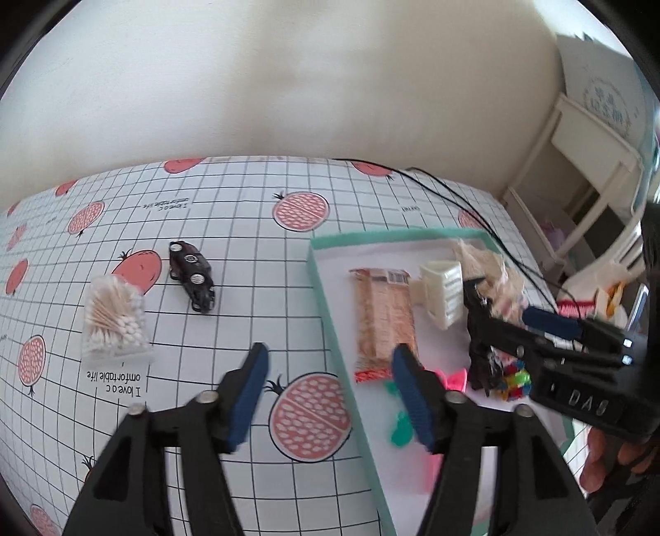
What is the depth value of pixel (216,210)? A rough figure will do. approximately 10 inches
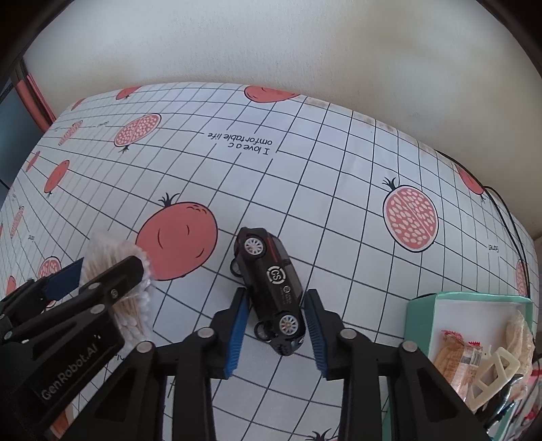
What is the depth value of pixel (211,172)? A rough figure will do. approximately 7 inches
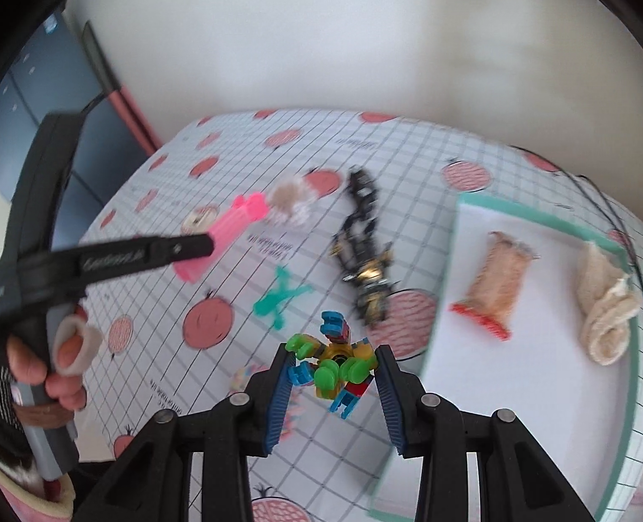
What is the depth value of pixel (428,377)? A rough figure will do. approximately 7 inches
